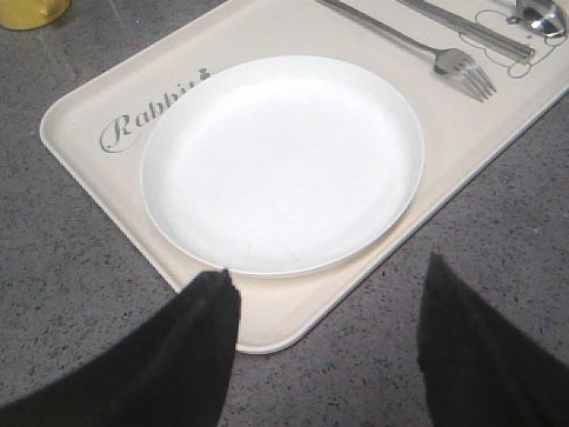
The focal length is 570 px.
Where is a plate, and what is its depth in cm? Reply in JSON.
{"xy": [285, 164], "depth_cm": 38.8}
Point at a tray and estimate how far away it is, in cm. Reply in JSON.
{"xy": [96, 128], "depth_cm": 42.6}
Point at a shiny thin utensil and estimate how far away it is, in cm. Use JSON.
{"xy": [496, 41], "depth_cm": 45.4}
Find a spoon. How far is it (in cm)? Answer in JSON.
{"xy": [537, 12], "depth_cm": 45.9}
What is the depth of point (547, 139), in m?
0.393
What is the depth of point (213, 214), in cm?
36.6
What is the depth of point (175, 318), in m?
0.096
